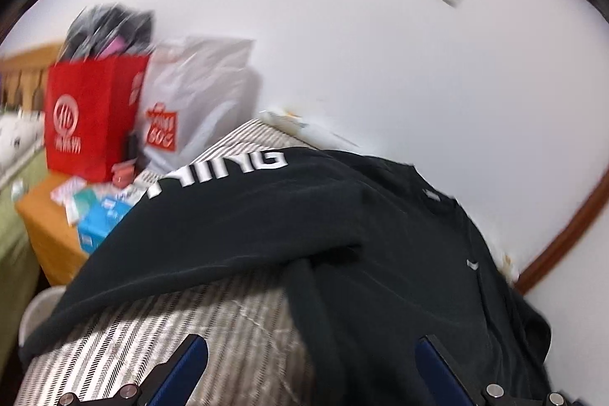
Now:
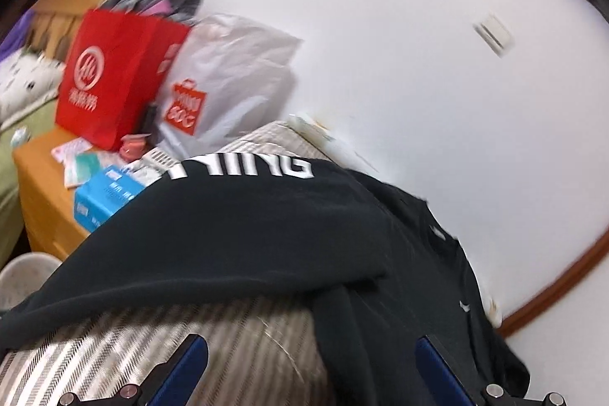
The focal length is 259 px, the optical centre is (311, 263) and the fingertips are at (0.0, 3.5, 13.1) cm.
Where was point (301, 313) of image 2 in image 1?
[275, 291]
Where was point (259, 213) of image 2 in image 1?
[230, 210]
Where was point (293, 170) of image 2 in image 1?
[266, 163]
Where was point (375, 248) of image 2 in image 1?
[345, 220]
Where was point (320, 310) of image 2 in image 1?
[292, 285]
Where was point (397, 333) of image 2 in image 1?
[386, 301]
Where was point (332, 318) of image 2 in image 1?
[301, 291]
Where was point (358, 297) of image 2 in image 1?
[334, 268]
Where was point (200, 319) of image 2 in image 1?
[180, 308]
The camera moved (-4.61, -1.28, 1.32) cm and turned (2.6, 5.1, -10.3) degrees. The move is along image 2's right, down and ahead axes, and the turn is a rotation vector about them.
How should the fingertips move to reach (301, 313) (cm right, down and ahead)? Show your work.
Same point in image 1: (275, 291)
Lens distortion: small
With the camera's turn undone = (275, 291) rotated by (-2.6, -5.1, 10.3) degrees = (245, 294)
Disparity in x = 245 - 301 = -56 px
Pixels from centre = 245 - 311 = -66 px
Depth = (focal length × move right - pixels from centre × move ahead) / disparity = (259 × (-4.61) - (-66) × 1.32) / (-56) = (-1193.99 - (-87.12)) / (-56) = -1106.87 / (-56) = 19.8 cm
Right of the camera = (x - centre x) × depth / focal length = (301 - 311) × 19.8 / 259 = -0.8 cm
Down from the camera = (y - centre y) × depth / focal length = (313 - 263) × 19.8 / 259 = 3.8 cm
From the fingertips = (right, down, depth) - fingertips = (-0.8, 3.8, 19.8) - (0.0, 3.5, 13.1) = (-0.8, 0.3, 6.7) cm
Is that point where the fingertips would close? no
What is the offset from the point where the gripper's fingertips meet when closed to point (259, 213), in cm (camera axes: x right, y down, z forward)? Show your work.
Same point in image 1: (230, 210)
Lens distortion: small
With the camera's turn undone = (230, 210) rotated by (-2.6, -5.1, 10.3) degrees = (215, 205)
Disparity in x = 215 - 259 = -44 px
Pixels from centre = 215 - 311 = -96 px
Depth = (focal length × move right - pixels from centre × move ahead) / disparity = (259 × (-4.61) - (-96) × 1.32) / (-44) = (-1193.99 - (-126.72)) / (-44) = -1067.27 / (-44) = 24.3 cm
Right of the camera ≈ -5.0 cm
Down from the camera ≈ -4.8 cm
From the fingertips = (right, down, depth) - fingertips = (-5.0, -4.8, 24.3) - (0.0, 3.5, 13.1) = (-5.0, -8.3, 11.2) cm
Is that point where the fingertips would close? no
